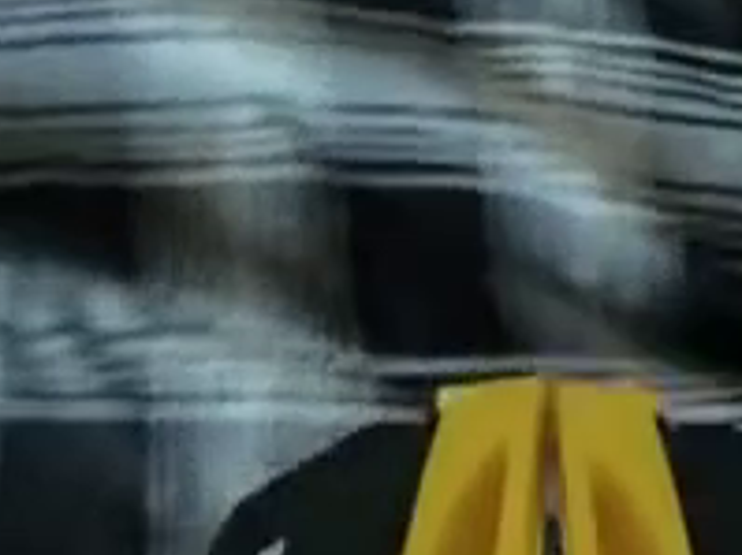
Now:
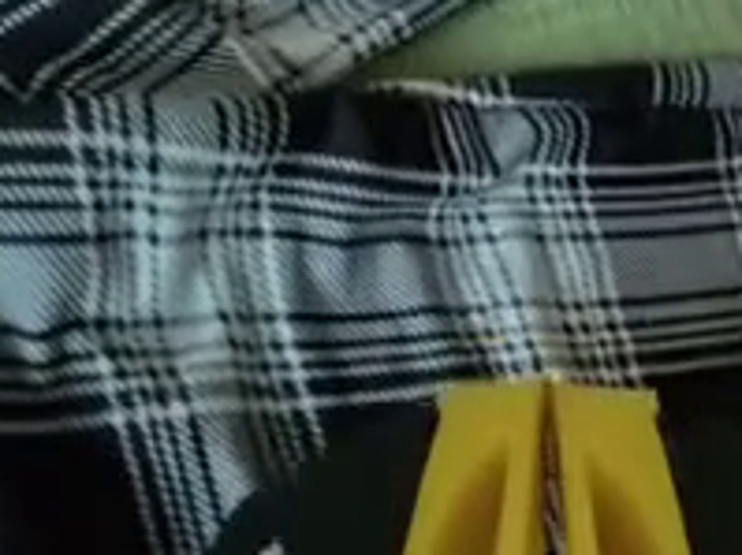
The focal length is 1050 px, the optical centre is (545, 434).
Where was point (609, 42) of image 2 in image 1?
out of view
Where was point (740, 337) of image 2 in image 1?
out of view
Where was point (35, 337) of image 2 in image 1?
out of view
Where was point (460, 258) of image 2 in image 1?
out of view
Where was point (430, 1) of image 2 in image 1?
out of view
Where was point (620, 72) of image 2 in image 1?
out of view
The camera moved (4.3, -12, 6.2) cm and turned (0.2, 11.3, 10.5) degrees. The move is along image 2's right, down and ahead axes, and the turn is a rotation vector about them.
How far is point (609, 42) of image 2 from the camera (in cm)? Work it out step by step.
Match in image 1: out of view, so can't triangulate
Depth ≈ 20.9 cm
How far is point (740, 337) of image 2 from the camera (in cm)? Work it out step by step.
Match in image 1: out of view, so can't triangulate
Depth ≈ 21.2 cm
